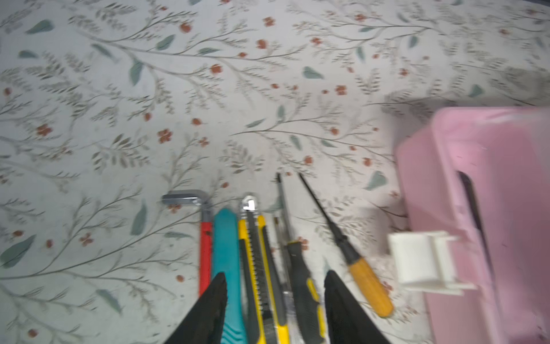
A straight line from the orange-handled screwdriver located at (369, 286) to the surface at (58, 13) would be 48 cm long.
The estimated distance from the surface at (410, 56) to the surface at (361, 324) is 36 cm.
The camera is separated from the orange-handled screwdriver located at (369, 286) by 19 cm.
